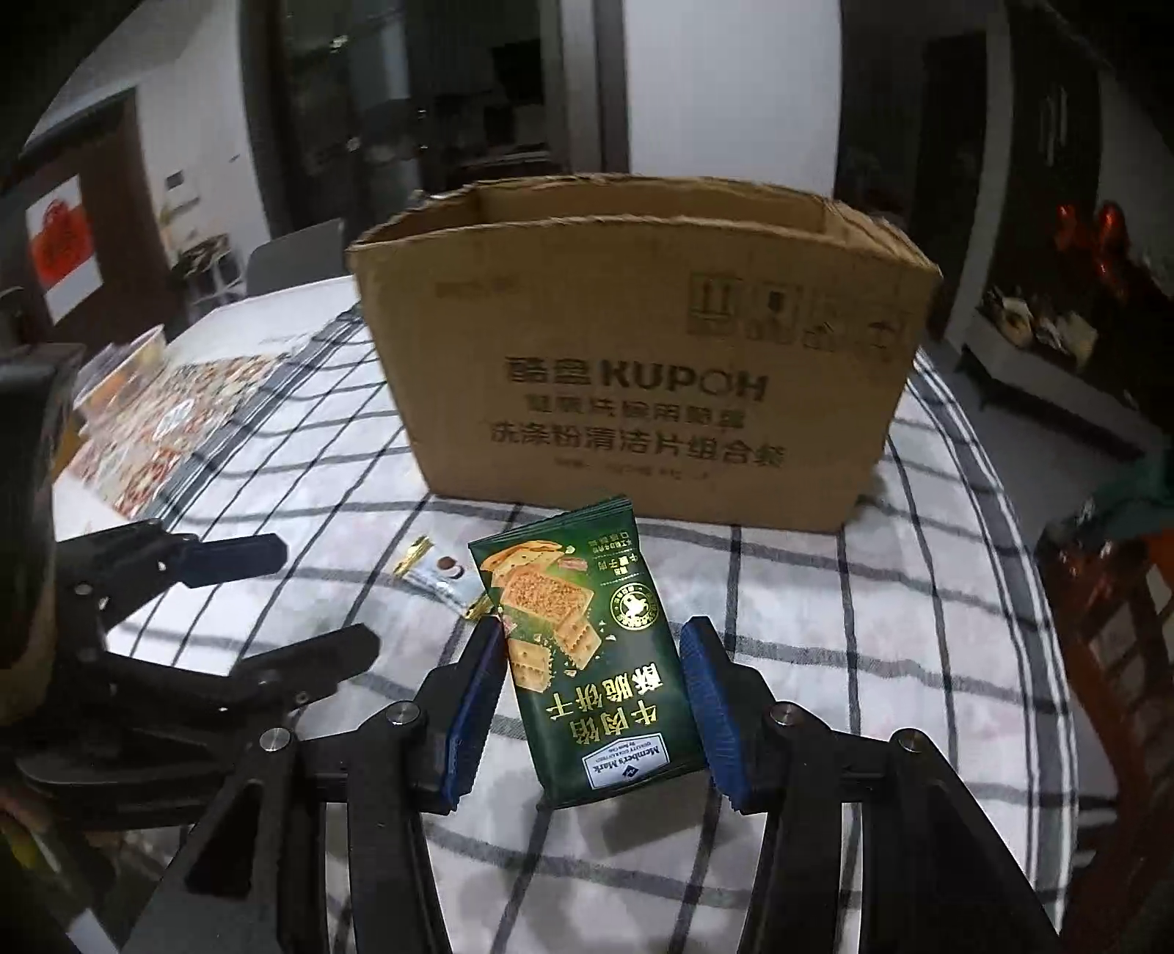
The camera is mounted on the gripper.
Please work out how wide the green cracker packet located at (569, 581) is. ~4.4 cm
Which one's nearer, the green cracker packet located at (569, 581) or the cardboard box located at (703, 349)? The green cracker packet
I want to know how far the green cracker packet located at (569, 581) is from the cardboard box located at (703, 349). ~9.6 cm
